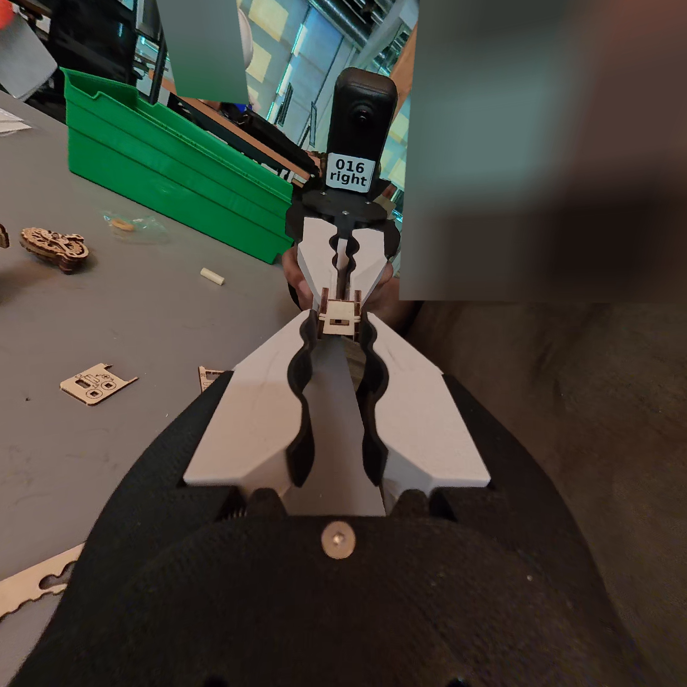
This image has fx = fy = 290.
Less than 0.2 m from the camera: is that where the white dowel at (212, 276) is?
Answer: No
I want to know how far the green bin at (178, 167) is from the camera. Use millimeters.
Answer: Approximately 366 mm
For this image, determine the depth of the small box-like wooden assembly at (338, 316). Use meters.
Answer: Approximately 0.139 m
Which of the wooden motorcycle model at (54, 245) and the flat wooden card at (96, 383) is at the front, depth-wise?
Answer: The flat wooden card
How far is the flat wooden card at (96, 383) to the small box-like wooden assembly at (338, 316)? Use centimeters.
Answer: Approximately 15.4 cm
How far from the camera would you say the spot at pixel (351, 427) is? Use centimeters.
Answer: Approximately 27.1 cm
